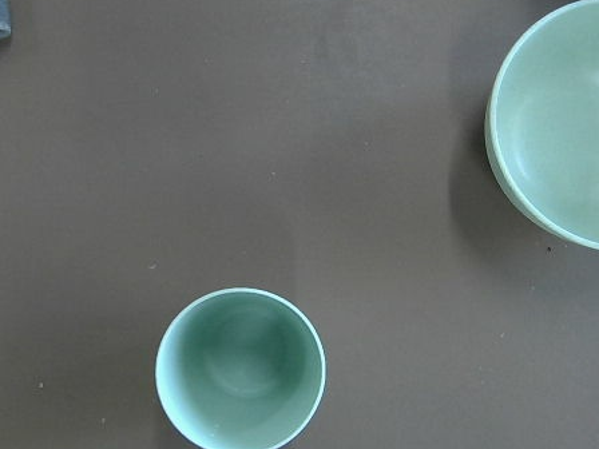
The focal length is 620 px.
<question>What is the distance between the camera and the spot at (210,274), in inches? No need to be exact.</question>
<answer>around 14 inches</answer>
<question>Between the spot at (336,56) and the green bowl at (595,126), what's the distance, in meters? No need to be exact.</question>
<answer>around 0.16 meters</answer>
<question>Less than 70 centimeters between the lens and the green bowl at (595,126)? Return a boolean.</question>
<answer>true</answer>
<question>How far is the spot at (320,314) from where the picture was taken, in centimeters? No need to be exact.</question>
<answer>around 37 centimeters</answer>
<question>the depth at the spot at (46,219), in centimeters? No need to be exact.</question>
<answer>around 37 centimeters</answer>
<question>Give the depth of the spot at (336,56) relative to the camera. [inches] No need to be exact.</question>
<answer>around 15 inches</answer>
